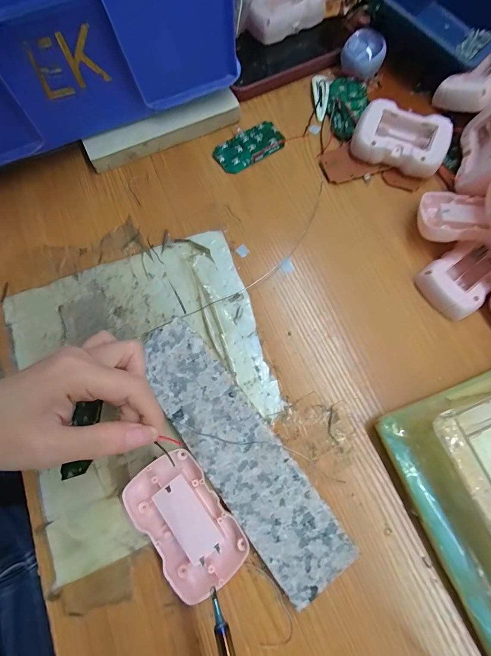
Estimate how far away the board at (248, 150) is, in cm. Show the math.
Endpoints: (217, 163), (278, 130)
Actual size ~ 7.1 cm
Size in the image = sqrt((278 - 217)**2 + (163 - 130)**2) = 69 px
Focal length ~ 320 px
Distance = focal length * actual size / size in the image = 320 * 7.1 / 69 = 32.9 cm
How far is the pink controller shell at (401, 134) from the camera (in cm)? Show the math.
Endpoints: (357, 123), (447, 153)
Actual size ~ 9.2 cm
Size in the image = sqrt((447 - 357)**2 + (153 - 123)**2) = 95 px
Distance = focal length * actual size / size in the image = 320 * 9.2 / 95 = 31.0 cm
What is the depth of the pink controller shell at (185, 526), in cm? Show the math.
Endpoints: (146, 466), (225, 584)
Actual size ~ 9.9 cm
Size in the image = sqrt((225 - 146)**2 + (584 - 466)**2) = 142 px
Distance = focal length * actual size / size in the image = 320 * 9.9 / 142 = 22.3 cm
